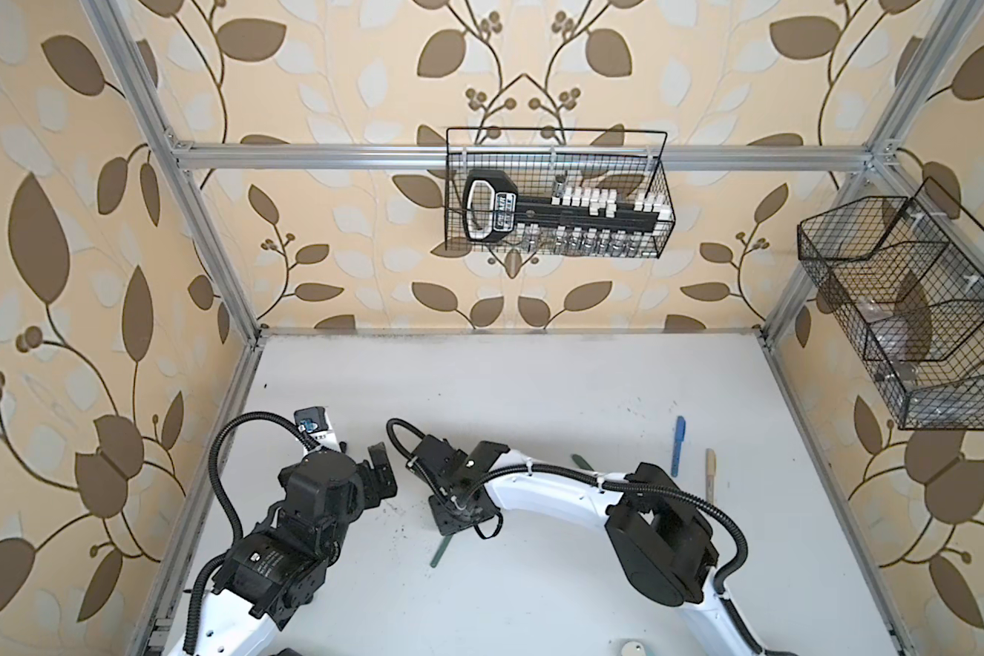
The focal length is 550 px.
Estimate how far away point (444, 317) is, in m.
1.230
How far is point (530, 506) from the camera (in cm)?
62.6
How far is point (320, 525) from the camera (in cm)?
55.9
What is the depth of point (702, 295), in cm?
118.0
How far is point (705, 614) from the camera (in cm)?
57.4
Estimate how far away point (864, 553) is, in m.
0.946
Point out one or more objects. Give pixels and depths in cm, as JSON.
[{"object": "black bit set case", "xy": [568, 220], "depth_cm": 84.6}]
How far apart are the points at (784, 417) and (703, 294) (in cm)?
30.2
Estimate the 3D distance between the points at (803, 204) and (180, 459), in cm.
122.8
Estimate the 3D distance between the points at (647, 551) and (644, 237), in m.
0.531
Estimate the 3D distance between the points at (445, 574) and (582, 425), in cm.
39.4
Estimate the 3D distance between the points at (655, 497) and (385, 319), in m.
0.827
